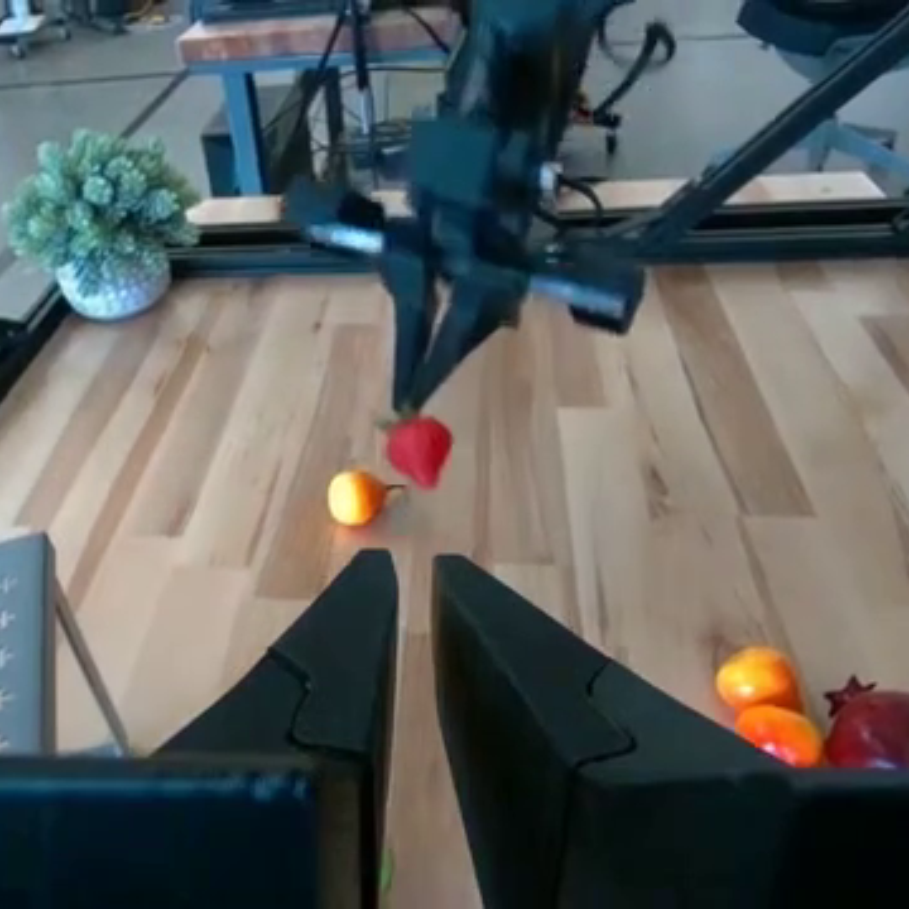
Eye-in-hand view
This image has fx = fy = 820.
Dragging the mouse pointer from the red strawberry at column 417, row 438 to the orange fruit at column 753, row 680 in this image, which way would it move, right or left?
Right

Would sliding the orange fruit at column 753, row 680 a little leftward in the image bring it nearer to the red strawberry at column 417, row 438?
Yes

